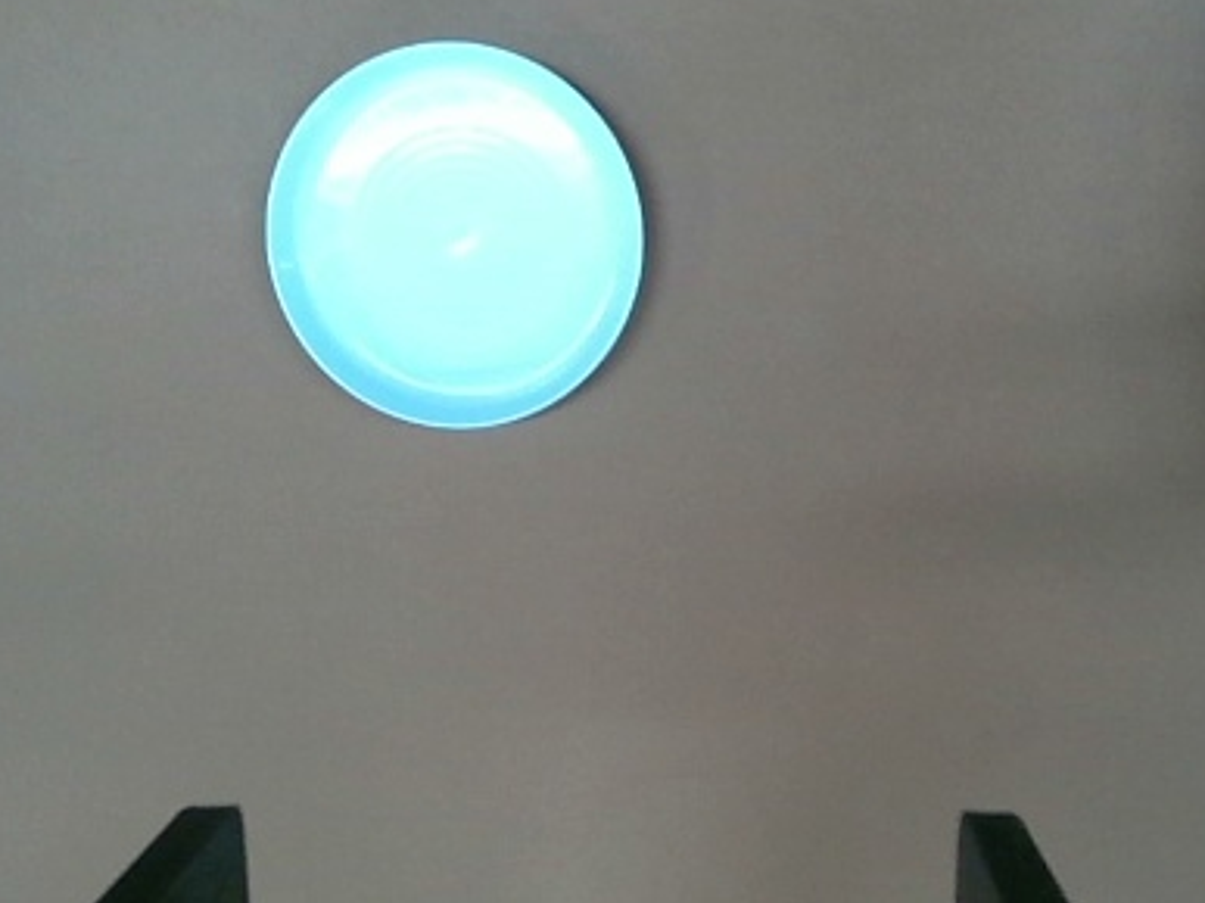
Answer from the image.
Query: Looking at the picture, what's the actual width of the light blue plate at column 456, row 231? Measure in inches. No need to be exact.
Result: Approximately 7 inches.
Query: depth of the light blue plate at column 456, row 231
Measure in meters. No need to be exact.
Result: Maybe 0.59 meters.
